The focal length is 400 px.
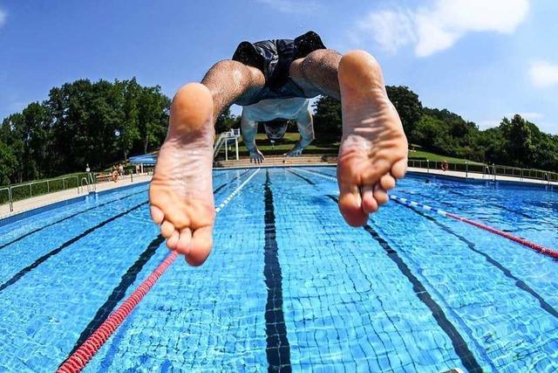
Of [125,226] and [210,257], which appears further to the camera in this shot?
[125,226]

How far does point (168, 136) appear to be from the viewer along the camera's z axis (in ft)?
6.51

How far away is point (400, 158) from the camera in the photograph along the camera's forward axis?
178 cm

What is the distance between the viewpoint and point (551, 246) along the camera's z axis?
226 inches

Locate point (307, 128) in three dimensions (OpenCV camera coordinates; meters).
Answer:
(0.34, -0.69, 4.81)

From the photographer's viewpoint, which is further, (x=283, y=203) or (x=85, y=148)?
(x=85, y=148)

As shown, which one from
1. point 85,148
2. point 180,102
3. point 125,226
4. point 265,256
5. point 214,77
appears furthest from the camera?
point 85,148

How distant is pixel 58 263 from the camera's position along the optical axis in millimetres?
5426

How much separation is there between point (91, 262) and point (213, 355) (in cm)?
302

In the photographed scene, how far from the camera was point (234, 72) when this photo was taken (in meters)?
2.77

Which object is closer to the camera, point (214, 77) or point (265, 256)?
point (214, 77)

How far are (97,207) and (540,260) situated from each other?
9.56 m

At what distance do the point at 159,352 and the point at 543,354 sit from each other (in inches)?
116

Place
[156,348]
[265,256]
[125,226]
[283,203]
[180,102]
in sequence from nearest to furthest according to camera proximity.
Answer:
[180,102] < [156,348] < [265,256] < [125,226] < [283,203]

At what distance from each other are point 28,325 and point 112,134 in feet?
121

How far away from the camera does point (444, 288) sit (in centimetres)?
420

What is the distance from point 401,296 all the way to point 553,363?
1.34m

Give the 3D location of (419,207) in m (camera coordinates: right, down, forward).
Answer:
(3.13, 0.47, 8.96)

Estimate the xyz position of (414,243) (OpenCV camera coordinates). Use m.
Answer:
(1.99, 0.83, 5.90)

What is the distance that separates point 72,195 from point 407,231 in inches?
386

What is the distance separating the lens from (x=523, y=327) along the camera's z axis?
3.41 m

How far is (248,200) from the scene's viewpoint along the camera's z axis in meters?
10.4

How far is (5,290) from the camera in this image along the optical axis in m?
4.55
